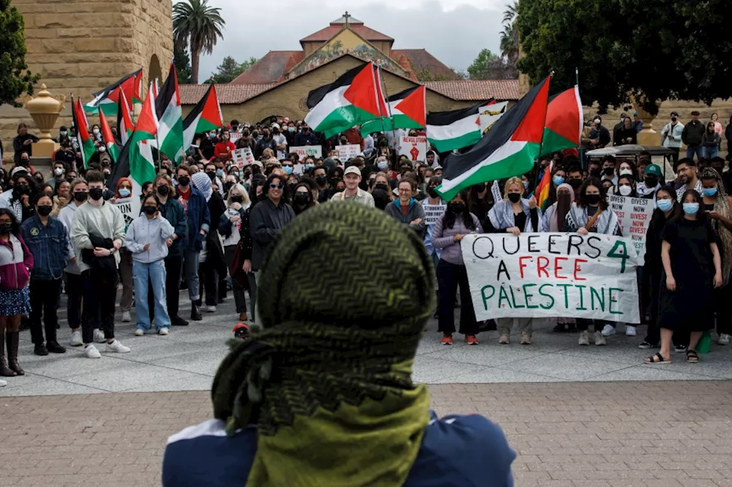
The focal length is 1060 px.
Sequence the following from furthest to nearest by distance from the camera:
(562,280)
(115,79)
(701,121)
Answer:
1. (701,121)
2. (115,79)
3. (562,280)

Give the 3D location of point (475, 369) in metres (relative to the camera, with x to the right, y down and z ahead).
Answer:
(1.04, 1.21, 10.14)

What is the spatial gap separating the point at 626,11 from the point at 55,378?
14859 mm

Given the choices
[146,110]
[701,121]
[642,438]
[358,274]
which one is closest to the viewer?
[358,274]

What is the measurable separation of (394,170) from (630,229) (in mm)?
9697

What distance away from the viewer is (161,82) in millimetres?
34146

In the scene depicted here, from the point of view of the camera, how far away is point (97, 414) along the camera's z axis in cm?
851

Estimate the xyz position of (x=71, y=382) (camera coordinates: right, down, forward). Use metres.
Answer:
(-2.76, 1.30, 9.88)

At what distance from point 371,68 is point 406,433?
642 inches

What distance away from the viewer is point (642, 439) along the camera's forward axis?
24.4ft

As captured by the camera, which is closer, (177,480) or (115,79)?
(177,480)

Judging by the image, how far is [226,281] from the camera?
592 inches

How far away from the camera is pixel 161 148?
15602mm

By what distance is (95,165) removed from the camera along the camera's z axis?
688 inches

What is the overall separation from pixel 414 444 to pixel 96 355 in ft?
30.8

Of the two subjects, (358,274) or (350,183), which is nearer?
(358,274)

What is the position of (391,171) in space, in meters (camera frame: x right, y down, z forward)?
(0.46, -1.29, 18.96)

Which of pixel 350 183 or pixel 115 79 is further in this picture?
pixel 115 79

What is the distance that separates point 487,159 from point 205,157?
1690 centimetres

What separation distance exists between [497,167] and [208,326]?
401cm

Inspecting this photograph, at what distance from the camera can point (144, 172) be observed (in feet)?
46.3

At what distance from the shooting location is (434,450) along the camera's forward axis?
6.97 feet

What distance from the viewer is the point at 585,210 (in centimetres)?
1173
